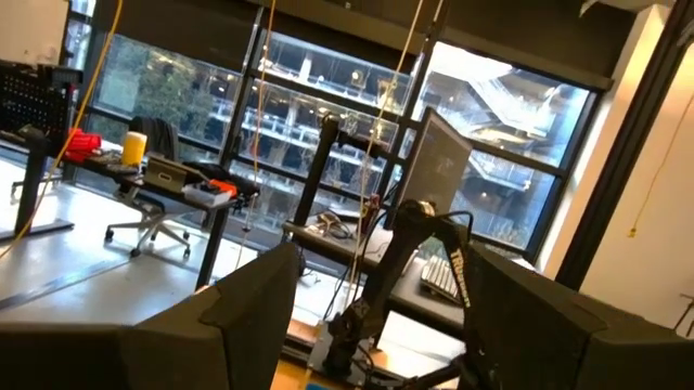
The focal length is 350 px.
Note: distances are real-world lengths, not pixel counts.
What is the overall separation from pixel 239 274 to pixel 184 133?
13.036 ft

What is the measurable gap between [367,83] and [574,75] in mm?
1886

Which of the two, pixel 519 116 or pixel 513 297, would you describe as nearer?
pixel 513 297

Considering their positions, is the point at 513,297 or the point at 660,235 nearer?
the point at 513,297

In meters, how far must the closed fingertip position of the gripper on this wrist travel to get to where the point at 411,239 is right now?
0.574

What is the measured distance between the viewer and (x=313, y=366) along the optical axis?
0.718 meters

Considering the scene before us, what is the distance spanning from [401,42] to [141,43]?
2627mm

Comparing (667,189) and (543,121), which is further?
(543,121)

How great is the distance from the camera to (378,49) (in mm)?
3286

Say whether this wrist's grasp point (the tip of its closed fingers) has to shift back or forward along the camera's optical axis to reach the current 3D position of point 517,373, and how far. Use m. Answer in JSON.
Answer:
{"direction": "back", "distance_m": 0.032}

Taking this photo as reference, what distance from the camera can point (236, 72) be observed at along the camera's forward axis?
3455mm

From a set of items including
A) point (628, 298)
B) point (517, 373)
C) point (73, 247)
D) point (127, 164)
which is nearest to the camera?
point (517, 373)

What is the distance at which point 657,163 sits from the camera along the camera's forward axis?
2661 millimetres

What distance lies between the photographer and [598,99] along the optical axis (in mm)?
3210

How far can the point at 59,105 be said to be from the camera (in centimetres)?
187.5

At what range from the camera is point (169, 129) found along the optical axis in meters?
3.032

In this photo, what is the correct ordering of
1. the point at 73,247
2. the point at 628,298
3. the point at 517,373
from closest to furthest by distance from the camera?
1. the point at 517,373
2. the point at 73,247
3. the point at 628,298

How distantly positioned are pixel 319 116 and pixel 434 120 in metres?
2.574

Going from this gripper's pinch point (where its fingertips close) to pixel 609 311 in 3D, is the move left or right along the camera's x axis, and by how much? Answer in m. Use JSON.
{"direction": "right", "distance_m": 0.039}

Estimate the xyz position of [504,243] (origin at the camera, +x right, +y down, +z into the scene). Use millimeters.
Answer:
(1552, 451, 3512)

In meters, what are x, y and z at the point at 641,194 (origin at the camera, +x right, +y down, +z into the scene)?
(2.260, -0.031, 2.692)

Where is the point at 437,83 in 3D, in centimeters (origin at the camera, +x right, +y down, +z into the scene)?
(84.6, -111.1, 339.3)

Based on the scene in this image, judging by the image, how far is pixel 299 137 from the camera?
352.7 centimetres

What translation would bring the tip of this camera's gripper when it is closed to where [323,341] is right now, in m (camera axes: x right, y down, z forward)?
(-0.071, 0.310, 0.692)

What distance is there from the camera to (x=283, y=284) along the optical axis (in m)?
0.088

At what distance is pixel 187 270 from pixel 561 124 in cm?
360.6

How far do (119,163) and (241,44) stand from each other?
6.070 ft
